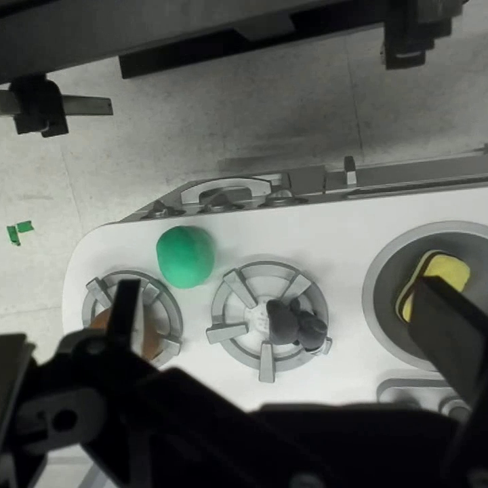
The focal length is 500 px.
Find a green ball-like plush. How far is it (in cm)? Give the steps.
Pixel: (186, 248)
Edge pixels: (185, 226), (185, 288)
Span in pixels = 288 - 226 = 62 px
Real span ~ 7.0 cm
Distance = focal length * real span / span in pixels = 500 * 7.0 / 62 = 56.5 cm
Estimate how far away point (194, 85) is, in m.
1.02
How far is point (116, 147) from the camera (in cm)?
109.9
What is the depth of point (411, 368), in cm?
55.4
